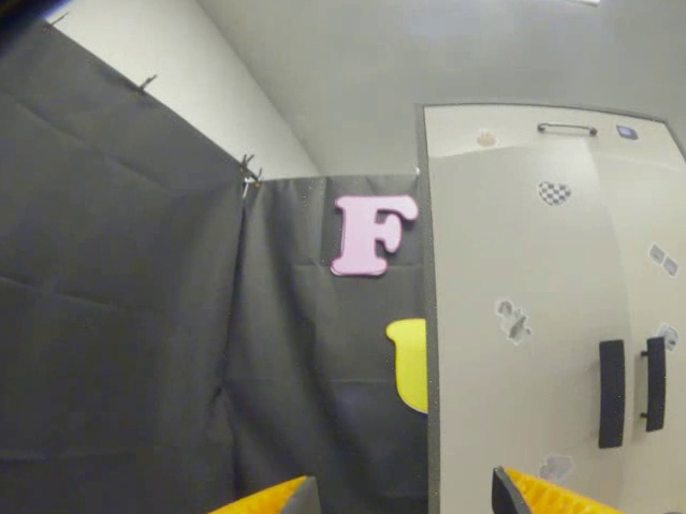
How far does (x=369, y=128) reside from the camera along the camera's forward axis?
2.302 m

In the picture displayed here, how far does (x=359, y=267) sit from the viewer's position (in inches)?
40.21

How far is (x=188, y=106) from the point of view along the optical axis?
1195 mm

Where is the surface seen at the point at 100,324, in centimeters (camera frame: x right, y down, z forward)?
(-52.5, 13.3, 58.6)

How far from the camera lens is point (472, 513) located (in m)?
0.295

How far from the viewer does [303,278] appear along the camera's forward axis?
1.019 m

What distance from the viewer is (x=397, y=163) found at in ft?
8.825

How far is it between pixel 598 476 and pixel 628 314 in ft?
0.818

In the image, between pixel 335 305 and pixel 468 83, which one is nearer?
pixel 335 305

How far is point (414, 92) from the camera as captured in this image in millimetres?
1927

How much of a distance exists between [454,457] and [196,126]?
149.6 centimetres

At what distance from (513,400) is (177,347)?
760 mm

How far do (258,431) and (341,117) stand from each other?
216.2 centimetres

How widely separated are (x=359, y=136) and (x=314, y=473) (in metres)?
2.349

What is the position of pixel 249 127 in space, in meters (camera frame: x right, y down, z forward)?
(-0.523, -0.813, 1.714)

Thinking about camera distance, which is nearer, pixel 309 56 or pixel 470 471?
pixel 470 471

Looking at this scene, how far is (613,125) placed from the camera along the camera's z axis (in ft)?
1.476

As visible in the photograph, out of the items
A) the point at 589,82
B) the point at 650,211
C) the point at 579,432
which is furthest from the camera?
the point at 589,82

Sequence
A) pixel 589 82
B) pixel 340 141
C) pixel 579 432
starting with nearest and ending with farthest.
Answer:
pixel 579 432
pixel 589 82
pixel 340 141

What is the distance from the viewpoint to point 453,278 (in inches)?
16.78

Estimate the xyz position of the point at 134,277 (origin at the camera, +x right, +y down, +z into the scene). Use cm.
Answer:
(-49.8, 3.3, 70.9)

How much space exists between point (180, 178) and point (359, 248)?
60.2 centimetres

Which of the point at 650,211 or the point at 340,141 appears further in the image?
the point at 340,141
